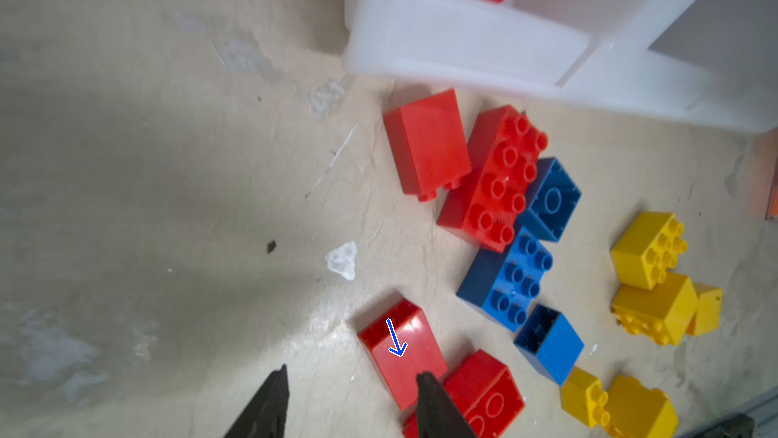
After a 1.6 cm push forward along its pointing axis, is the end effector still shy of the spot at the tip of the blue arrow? yes
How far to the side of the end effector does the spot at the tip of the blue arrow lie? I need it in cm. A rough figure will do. right by 2 cm
